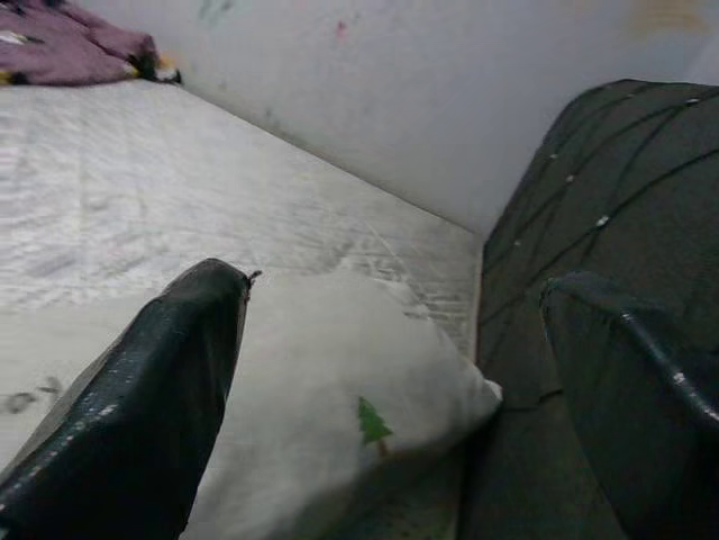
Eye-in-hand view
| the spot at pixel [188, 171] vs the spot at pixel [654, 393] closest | spot at pixel [654, 393] |
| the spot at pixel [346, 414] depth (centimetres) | 43 |
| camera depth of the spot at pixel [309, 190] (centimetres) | 127 |
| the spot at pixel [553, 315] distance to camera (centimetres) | 10 |
